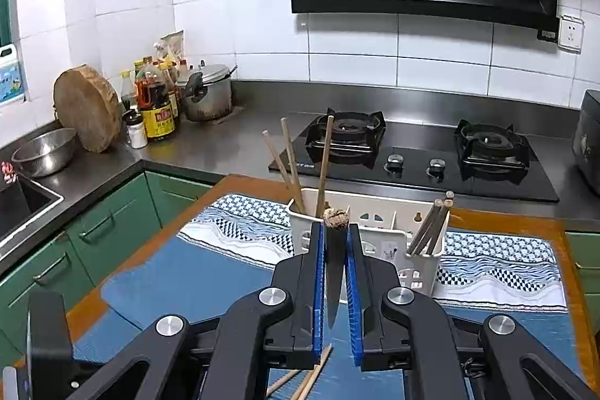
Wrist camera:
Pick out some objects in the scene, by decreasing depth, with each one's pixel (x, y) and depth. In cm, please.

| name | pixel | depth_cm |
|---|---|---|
| metal pot | [207, 94] | 114.0 |
| sauce bottle | [154, 105] | 100.6 |
| round wooden cutting board | [85, 102] | 87.3 |
| black gas stove | [482, 160] | 83.1 |
| white plastic basket | [387, 226] | 42.4 |

